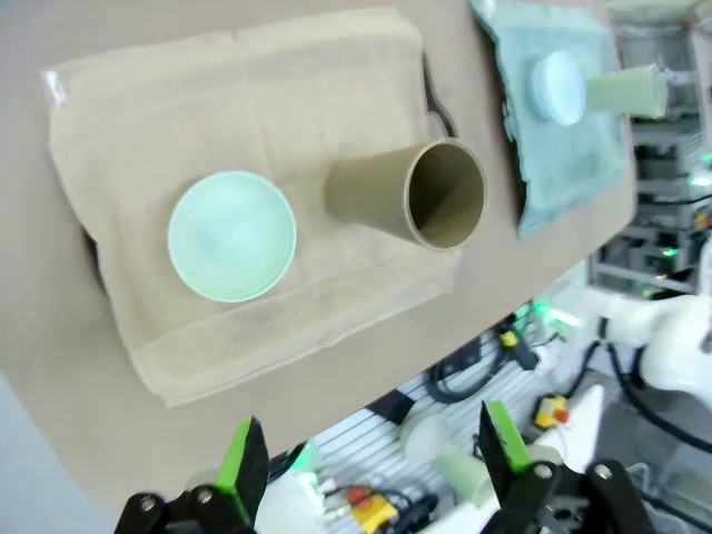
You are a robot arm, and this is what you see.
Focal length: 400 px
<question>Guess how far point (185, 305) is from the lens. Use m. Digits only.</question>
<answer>0.383</answer>
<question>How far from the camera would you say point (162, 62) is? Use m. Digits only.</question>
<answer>0.318</answer>
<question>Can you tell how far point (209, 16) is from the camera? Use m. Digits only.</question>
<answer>0.330</answer>
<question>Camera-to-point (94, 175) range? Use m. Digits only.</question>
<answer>0.309</answer>
